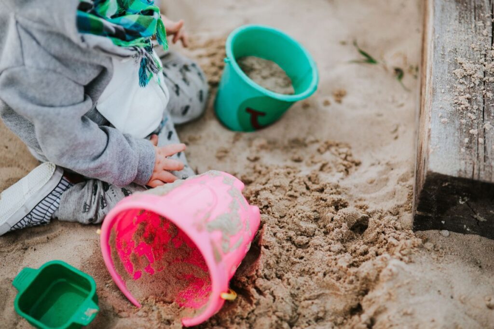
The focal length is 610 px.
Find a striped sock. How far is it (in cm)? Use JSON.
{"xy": [44, 207], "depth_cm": 73.0}
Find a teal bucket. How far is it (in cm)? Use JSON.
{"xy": [251, 95], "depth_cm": 82.4}
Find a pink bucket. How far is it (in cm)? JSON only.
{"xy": [181, 242], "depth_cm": 71.4}
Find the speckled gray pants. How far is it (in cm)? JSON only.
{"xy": [176, 111], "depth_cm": 85.9}
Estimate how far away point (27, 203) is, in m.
0.72
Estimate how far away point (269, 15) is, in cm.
103.9
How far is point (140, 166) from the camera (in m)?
0.71
